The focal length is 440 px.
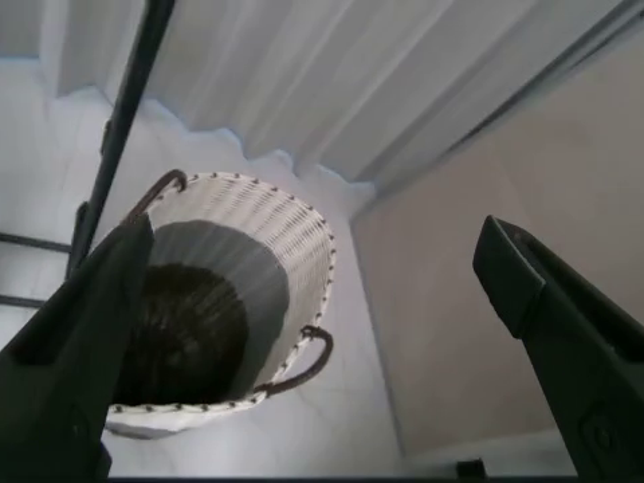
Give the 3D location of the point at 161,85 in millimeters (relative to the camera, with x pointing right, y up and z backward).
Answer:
(-480, 468, -1246)

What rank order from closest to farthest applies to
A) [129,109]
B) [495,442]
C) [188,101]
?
1. [129,109]
2. [495,442]
3. [188,101]

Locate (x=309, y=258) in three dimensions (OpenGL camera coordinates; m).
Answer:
(-0.027, -0.031, -0.842)

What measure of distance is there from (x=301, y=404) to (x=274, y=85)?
2.956 feet

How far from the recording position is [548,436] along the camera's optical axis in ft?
3.174

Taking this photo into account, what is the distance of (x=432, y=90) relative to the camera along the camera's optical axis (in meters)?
1.439

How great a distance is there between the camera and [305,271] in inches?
33.34

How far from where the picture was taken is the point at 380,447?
120.0 centimetres

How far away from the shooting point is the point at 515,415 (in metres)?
1.034

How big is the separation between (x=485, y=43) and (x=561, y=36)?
0.702 feet

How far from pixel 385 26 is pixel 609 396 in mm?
1220

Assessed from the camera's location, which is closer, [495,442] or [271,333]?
[271,333]

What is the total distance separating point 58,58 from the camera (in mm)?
1032

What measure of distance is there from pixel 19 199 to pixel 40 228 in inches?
3.44

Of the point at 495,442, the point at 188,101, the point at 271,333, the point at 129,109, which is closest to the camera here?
the point at 129,109

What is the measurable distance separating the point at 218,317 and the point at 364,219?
71.8 centimetres

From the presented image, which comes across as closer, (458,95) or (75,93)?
(75,93)

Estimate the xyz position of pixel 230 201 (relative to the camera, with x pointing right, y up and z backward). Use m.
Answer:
(-0.179, 0.077, -0.823)

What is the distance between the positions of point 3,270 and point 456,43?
4.299 ft

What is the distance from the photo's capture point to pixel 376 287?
1.435m

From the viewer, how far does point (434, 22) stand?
3.884 ft

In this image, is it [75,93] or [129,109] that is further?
[75,93]

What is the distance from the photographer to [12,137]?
99.2 cm
